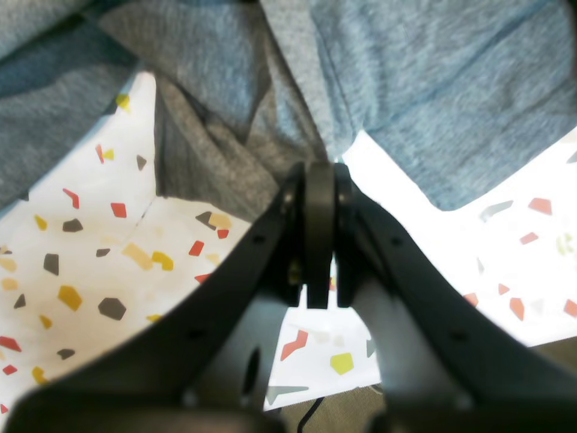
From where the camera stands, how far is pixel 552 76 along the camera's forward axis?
14.8 cm

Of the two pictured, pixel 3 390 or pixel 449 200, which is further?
pixel 3 390

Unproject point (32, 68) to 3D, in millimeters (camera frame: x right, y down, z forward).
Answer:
(-108, -63, 152)

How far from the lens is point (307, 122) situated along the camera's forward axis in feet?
0.431

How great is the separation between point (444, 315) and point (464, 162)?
0.125 meters

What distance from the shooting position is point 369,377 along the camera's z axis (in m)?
0.178

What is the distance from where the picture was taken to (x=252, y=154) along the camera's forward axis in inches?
5.49

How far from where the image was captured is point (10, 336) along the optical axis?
0.205 m

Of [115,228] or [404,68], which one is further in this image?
[115,228]

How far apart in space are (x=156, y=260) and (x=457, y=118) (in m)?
0.174

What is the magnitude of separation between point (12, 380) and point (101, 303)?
0.252ft

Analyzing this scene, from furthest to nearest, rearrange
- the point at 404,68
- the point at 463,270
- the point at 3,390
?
the point at 3,390 > the point at 463,270 > the point at 404,68

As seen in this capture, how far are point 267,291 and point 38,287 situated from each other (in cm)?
18.0

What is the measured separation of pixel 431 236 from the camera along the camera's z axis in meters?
0.168

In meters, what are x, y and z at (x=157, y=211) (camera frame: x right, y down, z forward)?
(-0.068, -0.003, 0.183)

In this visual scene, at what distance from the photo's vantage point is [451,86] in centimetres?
15.2

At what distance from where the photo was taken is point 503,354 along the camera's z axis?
5.0cm

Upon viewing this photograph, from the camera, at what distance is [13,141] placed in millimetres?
171

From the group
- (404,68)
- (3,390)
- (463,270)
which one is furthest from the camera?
(3,390)

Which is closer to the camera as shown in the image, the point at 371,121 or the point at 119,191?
the point at 371,121

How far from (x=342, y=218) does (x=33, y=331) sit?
205 millimetres

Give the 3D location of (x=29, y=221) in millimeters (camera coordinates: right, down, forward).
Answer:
(-137, 2, 191)

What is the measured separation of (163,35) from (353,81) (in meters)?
0.078
